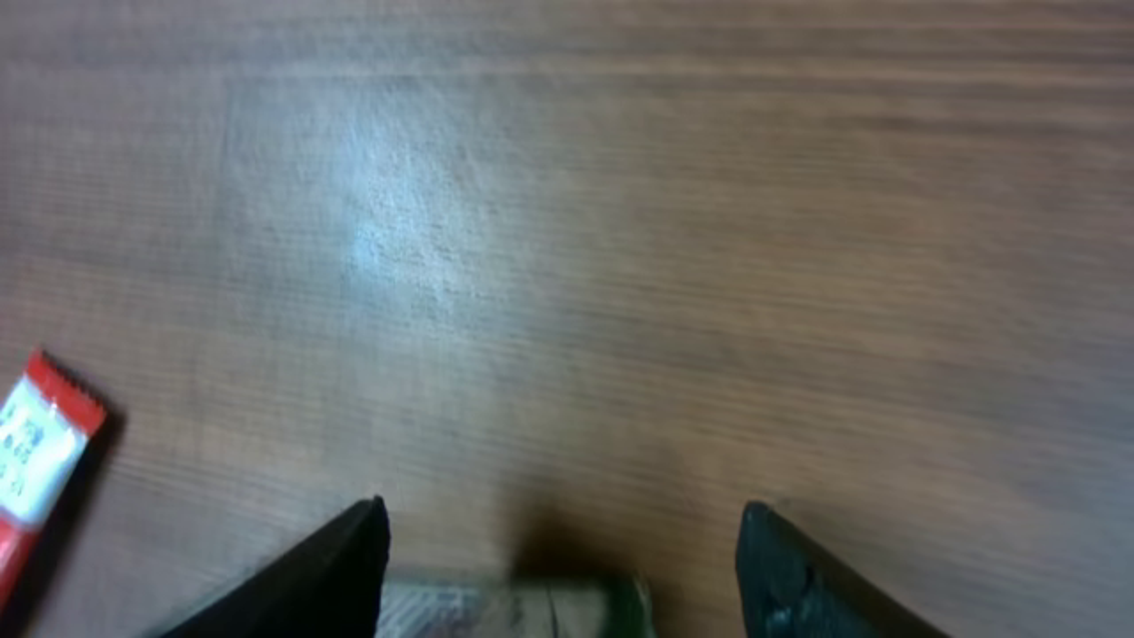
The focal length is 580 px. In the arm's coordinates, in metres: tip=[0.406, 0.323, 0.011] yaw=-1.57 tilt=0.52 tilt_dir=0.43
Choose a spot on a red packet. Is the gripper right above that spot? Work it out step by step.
Red packet: pixel (54, 417)
Where the gripper would land: (584, 496)
Gap right in the picture ≈ -0.135 m
Gap up in the picture ≈ 0.011 m
Picture right, in the arm's axes = (cos(yaw), sin(yaw)) = (cos(-1.57), sin(-1.57)) = (0.001, -1.000)
Picture up, in the arm's axes = (-sin(yaw), cos(yaw)) = (1.000, 0.001)
Move = gap right × picture right + gap up × picture up = -0.135 × (0.001, -1.000) + 0.011 × (1.000, 0.001) = (0.011, 0.135) m
Goal = tip + move = (0.406, 0.323) + (0.011, 0.135) = (0.417, 0.458) m
Length of the move = √(0.011² + 0.135²) = 0.135 m
Lined up (within 0.02 m)? 0.135 ≥ 0.02, so no
